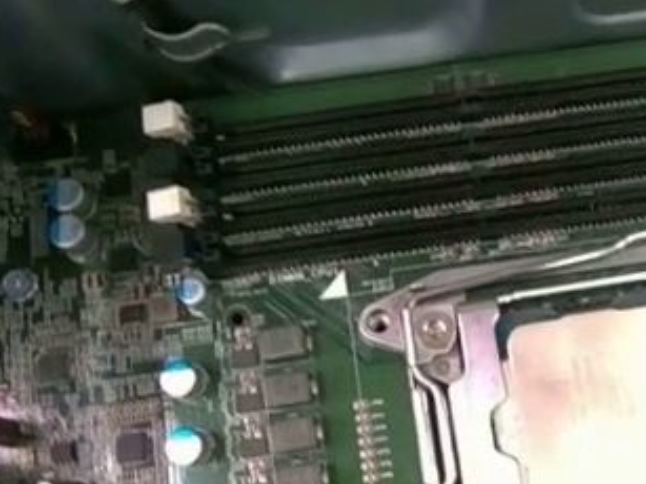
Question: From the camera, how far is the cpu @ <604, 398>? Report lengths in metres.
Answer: 0.172 metres

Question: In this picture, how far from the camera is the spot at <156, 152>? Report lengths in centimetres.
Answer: 19.3 centimetres

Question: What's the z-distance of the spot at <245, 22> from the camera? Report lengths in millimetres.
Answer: 197 millimetres

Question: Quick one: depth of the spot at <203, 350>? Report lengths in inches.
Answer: 7.7 inches

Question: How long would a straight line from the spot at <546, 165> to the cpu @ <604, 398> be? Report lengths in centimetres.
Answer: 5.7 centimetres

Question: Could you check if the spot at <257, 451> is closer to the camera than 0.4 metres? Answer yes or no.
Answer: yes

